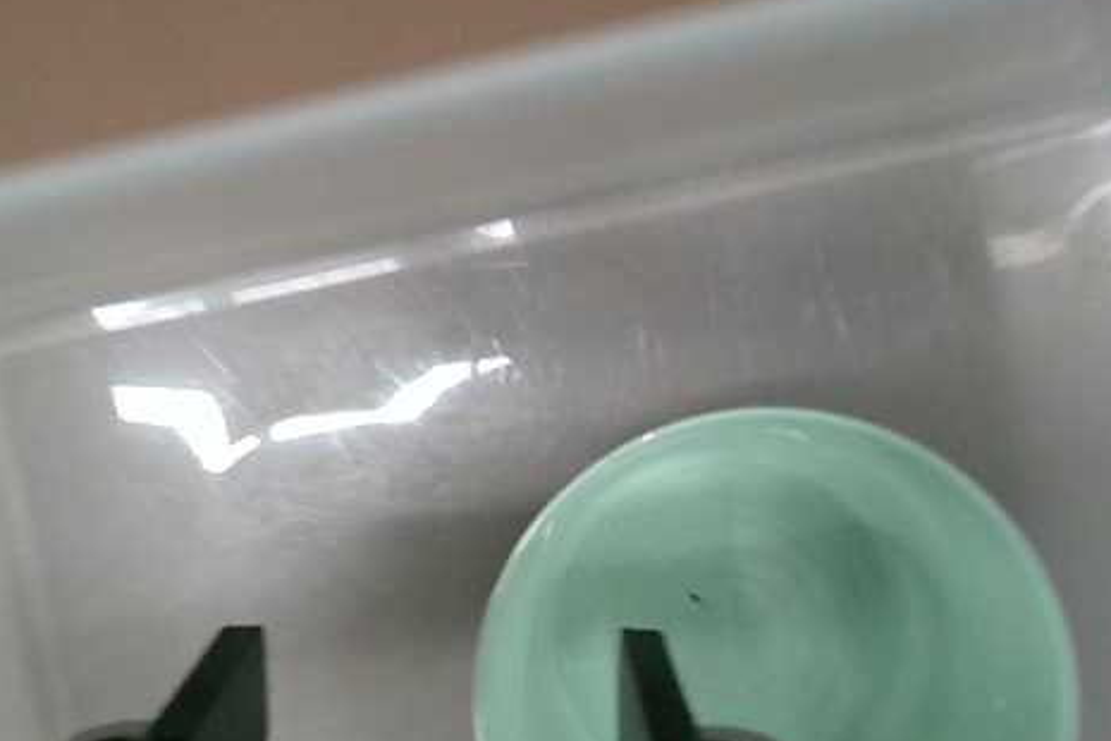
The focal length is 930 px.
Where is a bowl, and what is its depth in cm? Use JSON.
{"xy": [775, 648], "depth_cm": 23.4}
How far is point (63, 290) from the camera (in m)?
0.215
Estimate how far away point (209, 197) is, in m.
0.166
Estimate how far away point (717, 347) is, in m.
0.232
